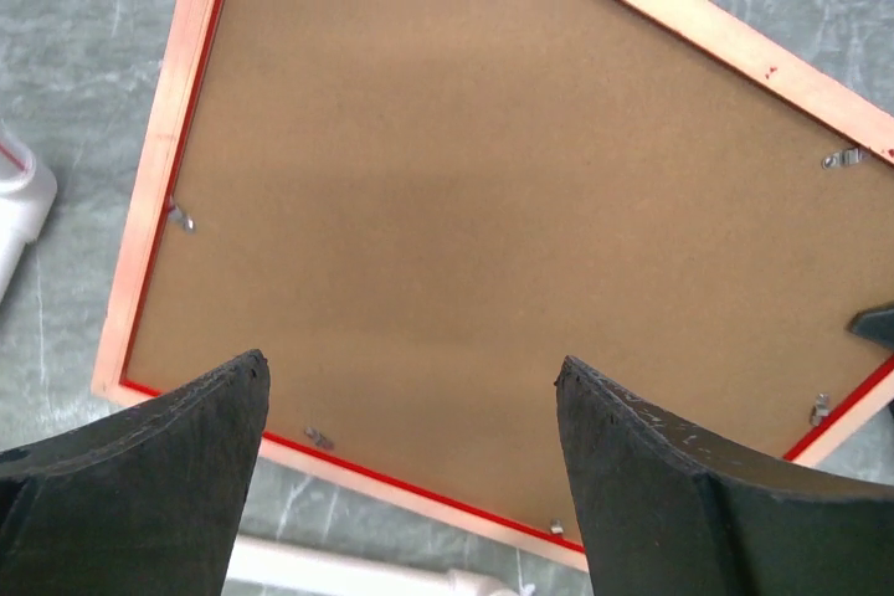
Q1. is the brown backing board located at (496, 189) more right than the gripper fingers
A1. yes

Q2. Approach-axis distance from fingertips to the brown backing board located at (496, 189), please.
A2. approx. 4.9 in

